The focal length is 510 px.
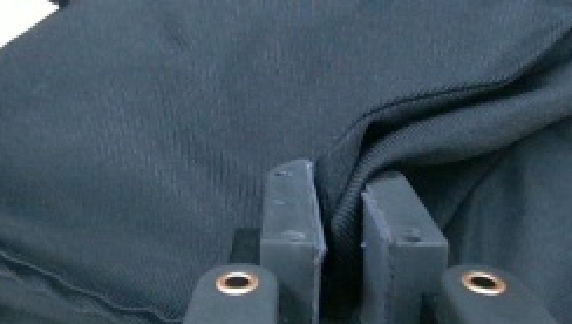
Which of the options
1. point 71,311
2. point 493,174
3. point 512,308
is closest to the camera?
point 512,308

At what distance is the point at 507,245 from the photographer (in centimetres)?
12.9

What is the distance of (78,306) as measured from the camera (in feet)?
0.37

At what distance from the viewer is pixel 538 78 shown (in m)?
0.14

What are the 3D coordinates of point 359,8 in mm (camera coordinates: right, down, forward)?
(24, -49, 163)

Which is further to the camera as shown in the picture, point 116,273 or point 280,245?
point 116,273

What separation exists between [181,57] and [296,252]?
0.10 metres

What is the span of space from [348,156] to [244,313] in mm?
56

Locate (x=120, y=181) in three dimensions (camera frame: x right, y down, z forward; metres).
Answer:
(-0.044, 0.005, 0.135)

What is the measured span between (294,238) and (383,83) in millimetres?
78

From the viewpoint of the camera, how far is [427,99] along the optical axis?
4.91 inches

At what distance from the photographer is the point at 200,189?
0.439ft

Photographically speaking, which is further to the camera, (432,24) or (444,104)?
(432,24)

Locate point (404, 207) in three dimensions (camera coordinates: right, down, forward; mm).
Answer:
(20, 8, 84)

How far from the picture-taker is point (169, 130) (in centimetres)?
14.4

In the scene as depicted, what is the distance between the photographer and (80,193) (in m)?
0.13

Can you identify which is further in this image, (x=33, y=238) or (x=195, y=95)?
(x=195, y=95)

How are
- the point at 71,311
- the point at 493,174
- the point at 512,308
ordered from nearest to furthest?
1. the point at 512,308
2. the point at 71,311
3. the point at 493,174

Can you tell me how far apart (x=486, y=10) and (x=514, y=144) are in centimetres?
4.0

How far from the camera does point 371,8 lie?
16.3 centimetres

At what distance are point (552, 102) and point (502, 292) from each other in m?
0.09

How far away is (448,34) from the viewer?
0.482 ft
